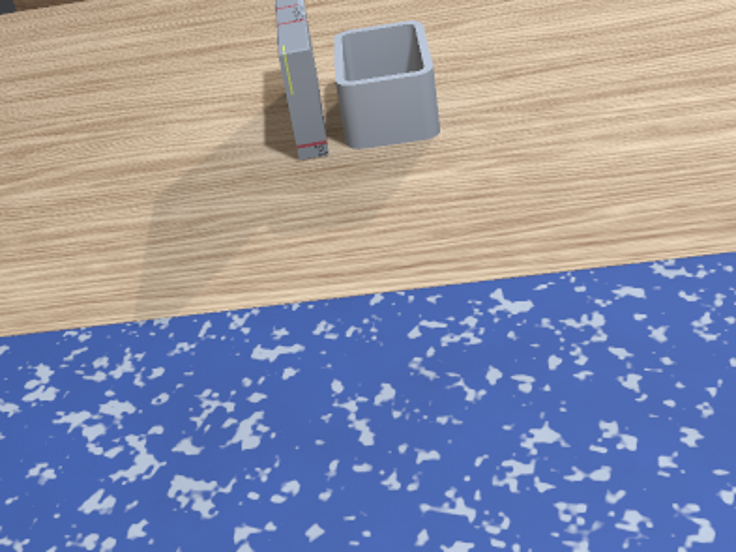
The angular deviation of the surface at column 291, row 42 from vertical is 89 deg.
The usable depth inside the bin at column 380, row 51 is 1.2 inches.
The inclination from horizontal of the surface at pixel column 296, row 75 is 90 deg.
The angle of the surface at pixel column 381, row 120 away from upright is 0 deg.
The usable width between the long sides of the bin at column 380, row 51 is 1.6 inches.
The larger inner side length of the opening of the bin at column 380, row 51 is 2.4 inches.
